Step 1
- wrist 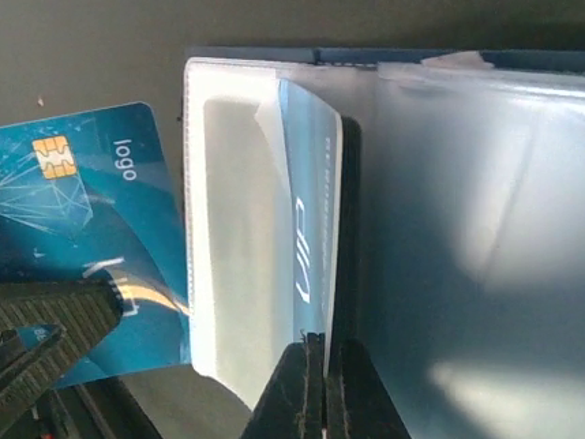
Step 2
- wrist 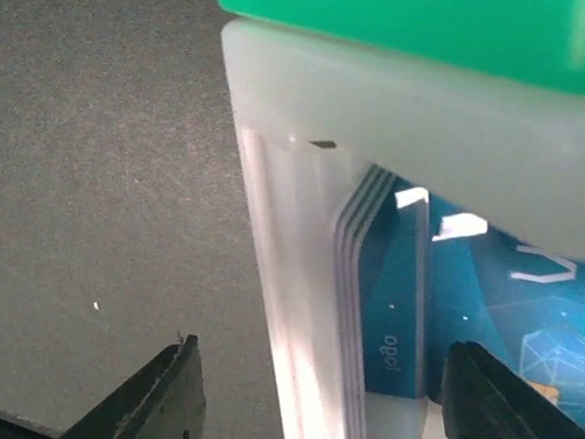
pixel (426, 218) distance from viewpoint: 0.116 meters
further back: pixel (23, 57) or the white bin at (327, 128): pixel (23, 57)
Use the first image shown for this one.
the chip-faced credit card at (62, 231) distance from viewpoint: 0.147 meters
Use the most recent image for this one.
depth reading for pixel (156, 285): 0.153 meters
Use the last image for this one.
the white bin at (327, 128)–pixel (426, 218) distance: 0.060 meters
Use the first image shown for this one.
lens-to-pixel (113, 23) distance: 0.199 meters
